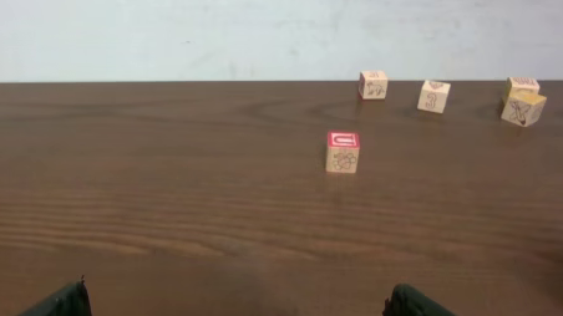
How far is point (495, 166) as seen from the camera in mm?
431

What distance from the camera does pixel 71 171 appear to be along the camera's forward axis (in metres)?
0.406

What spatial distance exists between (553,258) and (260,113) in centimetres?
32.8

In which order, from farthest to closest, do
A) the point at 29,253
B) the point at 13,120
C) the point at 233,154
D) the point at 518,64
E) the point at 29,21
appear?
1. the point at 518,64
2. the point at 29,21
3. the point at 13,120
4. the point at 233,154
5. the point at 29,253

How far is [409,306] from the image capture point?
8.8cm

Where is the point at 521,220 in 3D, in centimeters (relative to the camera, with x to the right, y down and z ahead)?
(20.2, 5.4, 36.3)

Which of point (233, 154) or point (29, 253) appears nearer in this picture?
point (29, 253)

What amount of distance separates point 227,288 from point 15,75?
1.737 feet

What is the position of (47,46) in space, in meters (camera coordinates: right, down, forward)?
(-0.347, -0.166, 0.566)

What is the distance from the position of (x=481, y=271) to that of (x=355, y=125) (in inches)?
9.06

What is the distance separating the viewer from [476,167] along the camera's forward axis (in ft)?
1.405

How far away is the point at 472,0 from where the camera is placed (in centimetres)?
55.1

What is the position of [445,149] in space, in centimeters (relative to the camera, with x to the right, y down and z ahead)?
(17.4, -0.8, 45.4)

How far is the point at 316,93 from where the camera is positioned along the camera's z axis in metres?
0.568

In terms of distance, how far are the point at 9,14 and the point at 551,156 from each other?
27.74 inches

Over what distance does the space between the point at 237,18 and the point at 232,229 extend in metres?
0.331

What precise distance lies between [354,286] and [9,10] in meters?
0.585

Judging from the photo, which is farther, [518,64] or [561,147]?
[518,64]

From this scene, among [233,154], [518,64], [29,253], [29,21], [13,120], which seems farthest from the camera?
[518,64]

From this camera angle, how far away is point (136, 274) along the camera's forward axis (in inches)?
11.68

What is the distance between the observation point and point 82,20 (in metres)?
0.548

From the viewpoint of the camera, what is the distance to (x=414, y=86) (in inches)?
23.43
